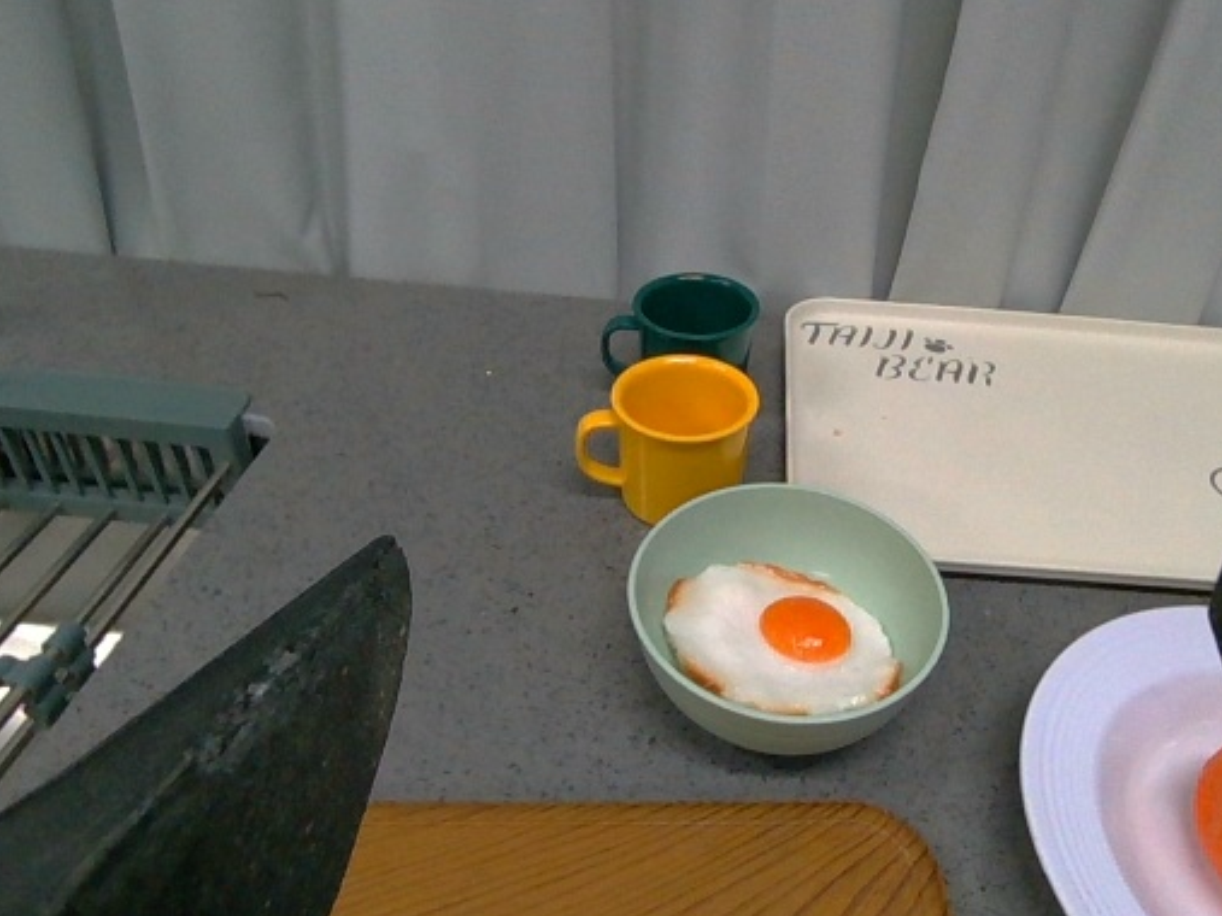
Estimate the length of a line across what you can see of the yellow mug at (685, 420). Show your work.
Actual span ~ 9.2 cm
Edge pixels: (621, 494), (734, 367)
Span in the image = sqrt((734 - 621)**2 + (494 - 367)**2) = 170 px
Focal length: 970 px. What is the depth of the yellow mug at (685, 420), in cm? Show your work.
Distance = focal length * actual span / span in the image = 970 * 9.2 / 170 = 52.5 cm
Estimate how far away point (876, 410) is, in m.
0.625
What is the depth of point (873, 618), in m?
0.444
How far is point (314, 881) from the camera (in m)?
0.082
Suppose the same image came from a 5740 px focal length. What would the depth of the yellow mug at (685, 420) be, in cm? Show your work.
Distance = focal length * actual span / span in the image = 5740 * 9.2 / 170 = 310.6 cm
